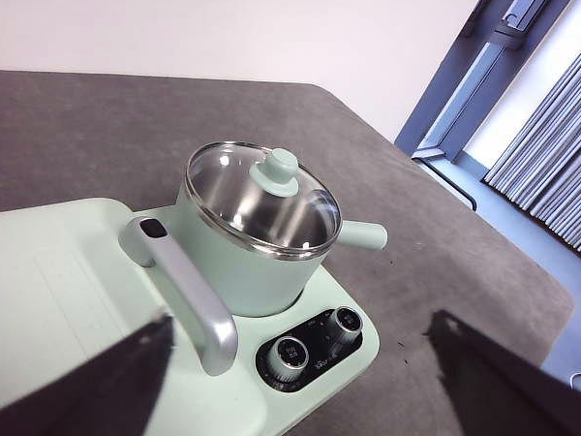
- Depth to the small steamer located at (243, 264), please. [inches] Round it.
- roughly 15 inches
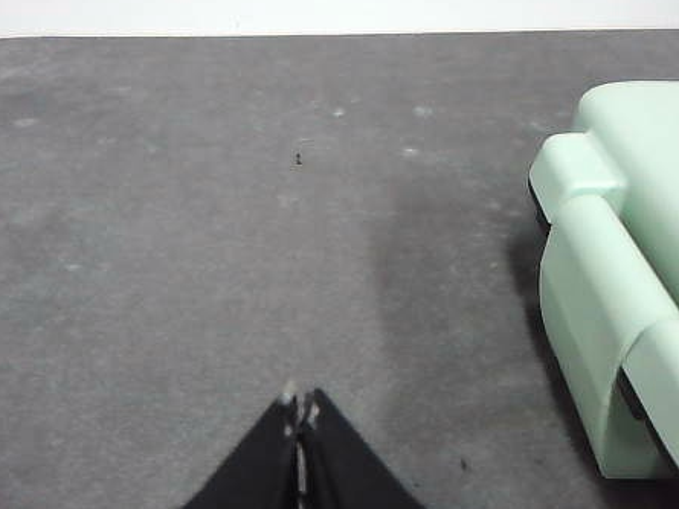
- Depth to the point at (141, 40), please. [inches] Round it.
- roughly 27 inches
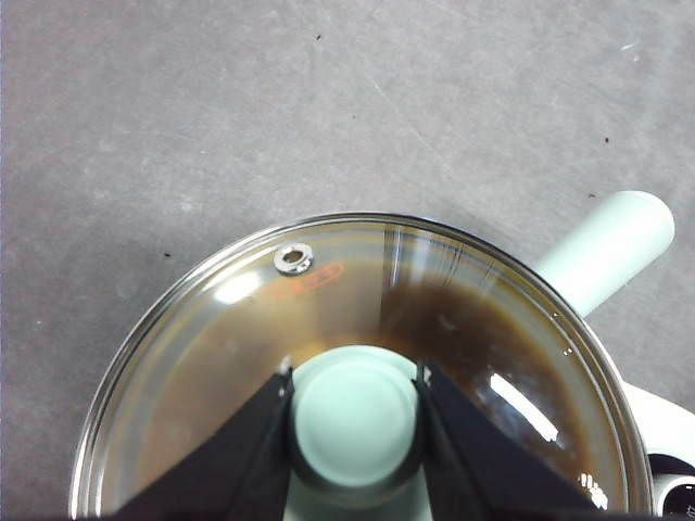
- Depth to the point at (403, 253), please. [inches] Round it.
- roughly 7 inches
